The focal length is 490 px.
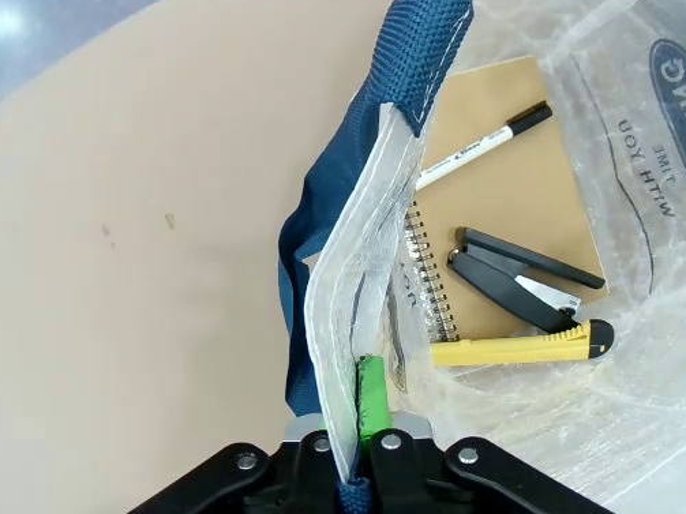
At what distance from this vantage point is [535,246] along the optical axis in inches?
14.36

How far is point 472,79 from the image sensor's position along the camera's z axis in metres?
0.362

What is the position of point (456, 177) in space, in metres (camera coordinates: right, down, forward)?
(0.085, -0.060, 0.365)

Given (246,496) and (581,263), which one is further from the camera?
(581,263)

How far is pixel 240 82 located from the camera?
38.1 centimetres

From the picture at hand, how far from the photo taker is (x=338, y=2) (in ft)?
1.248

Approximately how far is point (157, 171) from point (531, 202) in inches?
11.85

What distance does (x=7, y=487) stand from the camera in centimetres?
38.2

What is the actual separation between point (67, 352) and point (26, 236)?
4.33 inches

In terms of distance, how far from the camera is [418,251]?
0.369 m

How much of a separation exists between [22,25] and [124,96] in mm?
1385

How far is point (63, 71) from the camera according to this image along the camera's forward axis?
0.381m

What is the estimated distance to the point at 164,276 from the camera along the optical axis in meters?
0.381

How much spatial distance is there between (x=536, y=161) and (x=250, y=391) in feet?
0.966

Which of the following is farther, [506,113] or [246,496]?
[506,113]

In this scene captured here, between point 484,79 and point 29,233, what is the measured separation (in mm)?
409

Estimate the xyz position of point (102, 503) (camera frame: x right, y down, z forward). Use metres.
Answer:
(-0.226, 0.226, 0.381)

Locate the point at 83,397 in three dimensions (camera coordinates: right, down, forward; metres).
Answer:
(-0.229, 0.121, 0.381)

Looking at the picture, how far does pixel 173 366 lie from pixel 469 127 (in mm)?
302

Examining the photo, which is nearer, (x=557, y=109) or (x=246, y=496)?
(x=246, y=496)

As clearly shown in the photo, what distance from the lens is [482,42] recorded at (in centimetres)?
37.1
